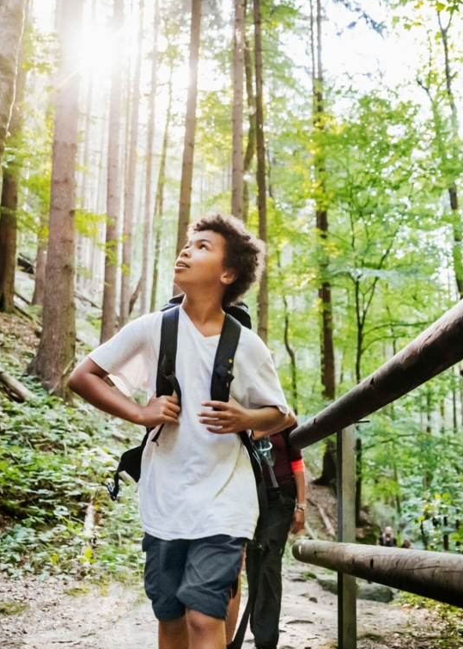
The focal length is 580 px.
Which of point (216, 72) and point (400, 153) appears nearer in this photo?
point (400, 153)

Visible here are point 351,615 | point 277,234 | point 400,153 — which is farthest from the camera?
point 277,234

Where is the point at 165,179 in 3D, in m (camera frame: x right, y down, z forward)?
(-2.41, -5.29, 21.26)

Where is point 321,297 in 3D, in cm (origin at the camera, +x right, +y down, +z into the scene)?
(235, -69, 1521)

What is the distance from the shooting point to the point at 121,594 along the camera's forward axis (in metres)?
5.42

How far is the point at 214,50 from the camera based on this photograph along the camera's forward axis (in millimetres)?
17147

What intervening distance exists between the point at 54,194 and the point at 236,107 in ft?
13.6

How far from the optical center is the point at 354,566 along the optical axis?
2.20 m

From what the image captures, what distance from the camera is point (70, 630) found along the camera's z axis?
427cm

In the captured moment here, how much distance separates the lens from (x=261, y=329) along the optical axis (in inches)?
447

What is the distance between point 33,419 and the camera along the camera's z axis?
25.9 feet

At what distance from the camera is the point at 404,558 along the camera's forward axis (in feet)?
5.84

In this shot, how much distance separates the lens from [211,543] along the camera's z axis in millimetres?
1889

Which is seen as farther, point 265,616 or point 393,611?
point 393,611

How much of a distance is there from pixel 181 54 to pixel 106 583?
724 inches

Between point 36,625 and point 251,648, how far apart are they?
1.60 meters

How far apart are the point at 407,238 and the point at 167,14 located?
11.2 metres

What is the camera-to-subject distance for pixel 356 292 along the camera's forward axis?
1359 centimetres

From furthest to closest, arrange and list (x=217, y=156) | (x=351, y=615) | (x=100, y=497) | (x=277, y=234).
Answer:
(x=217, y=156) → (x=277, y=234) → (x=100, y=497) → (x=351, y=615)

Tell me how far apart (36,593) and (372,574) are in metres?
3.84

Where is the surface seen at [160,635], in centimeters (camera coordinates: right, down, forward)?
(-25, 111, 207)

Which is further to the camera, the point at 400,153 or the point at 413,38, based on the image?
the point at 413,38

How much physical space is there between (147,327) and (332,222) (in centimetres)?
1413
